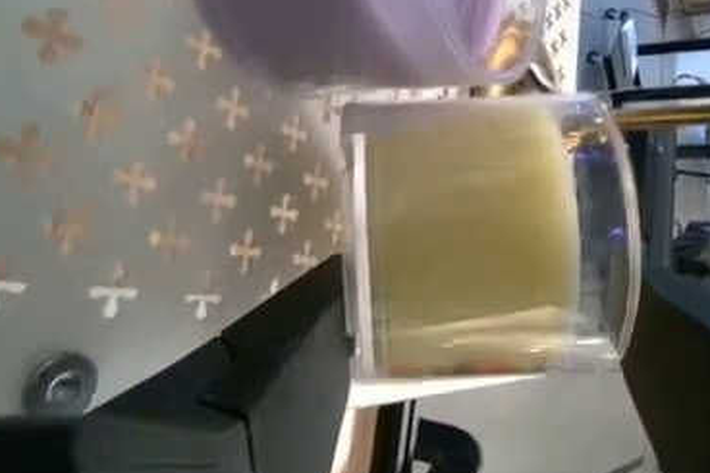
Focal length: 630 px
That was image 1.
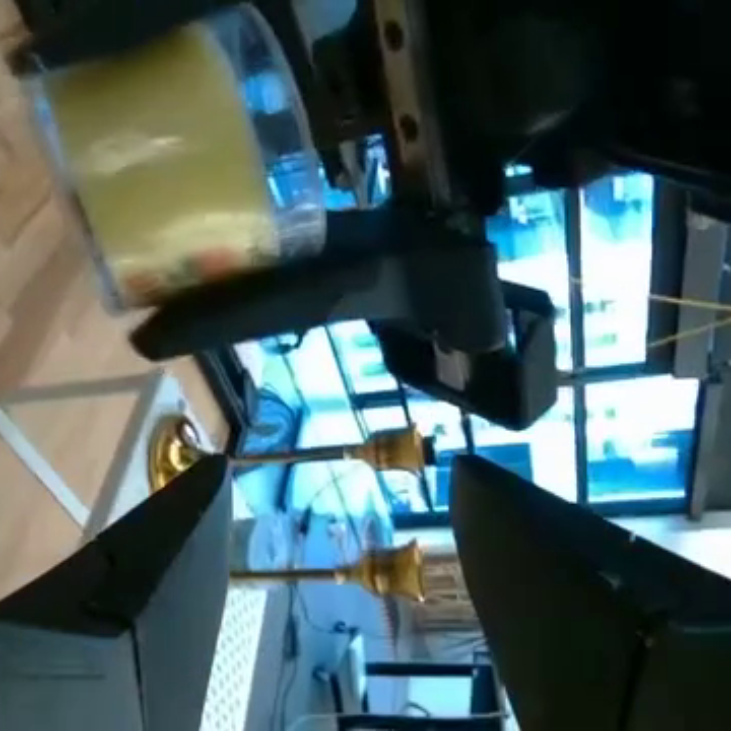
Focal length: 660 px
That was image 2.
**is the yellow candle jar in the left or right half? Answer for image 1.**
Right.

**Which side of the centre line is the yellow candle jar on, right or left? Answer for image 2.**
Left.

